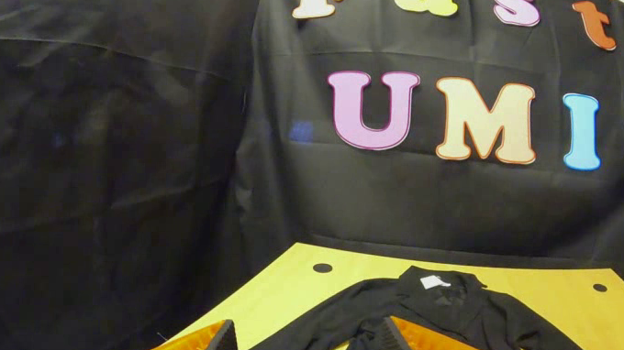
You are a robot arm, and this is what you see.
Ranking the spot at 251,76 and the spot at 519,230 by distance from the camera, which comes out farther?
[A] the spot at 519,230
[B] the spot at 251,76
[B]
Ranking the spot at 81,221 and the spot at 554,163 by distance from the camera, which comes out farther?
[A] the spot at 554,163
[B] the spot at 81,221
[A]
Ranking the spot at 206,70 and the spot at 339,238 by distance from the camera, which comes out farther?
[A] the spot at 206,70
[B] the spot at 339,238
[B]
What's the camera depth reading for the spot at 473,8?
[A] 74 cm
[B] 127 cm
[A]
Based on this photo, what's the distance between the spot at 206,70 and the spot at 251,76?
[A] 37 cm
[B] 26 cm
[B]
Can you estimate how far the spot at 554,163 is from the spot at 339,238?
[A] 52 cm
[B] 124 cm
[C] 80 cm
[C]
